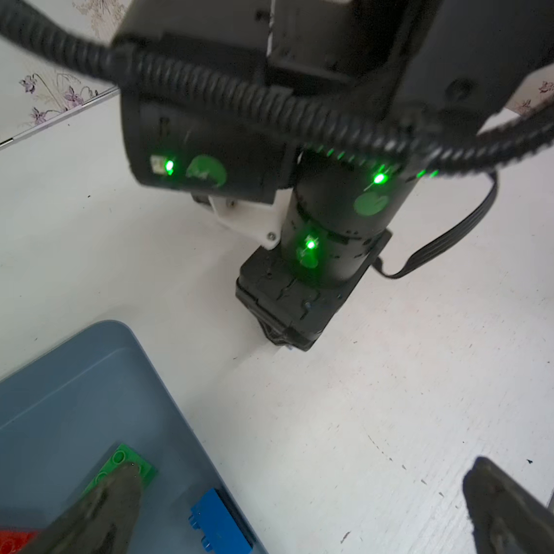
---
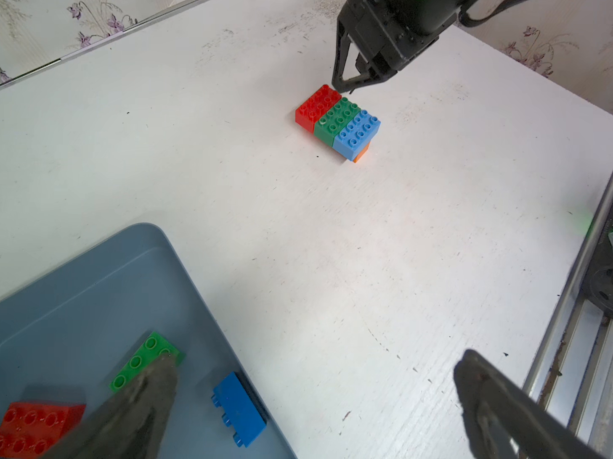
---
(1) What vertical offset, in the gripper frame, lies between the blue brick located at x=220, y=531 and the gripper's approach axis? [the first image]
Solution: Down 15.3 cm.
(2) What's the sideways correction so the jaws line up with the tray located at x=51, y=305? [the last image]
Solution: Left 25.8 cm.
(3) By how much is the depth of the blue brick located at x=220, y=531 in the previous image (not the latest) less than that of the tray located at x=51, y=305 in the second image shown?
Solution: 4.7 cm.
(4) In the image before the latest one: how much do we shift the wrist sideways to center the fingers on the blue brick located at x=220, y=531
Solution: Left 5.9 cm.
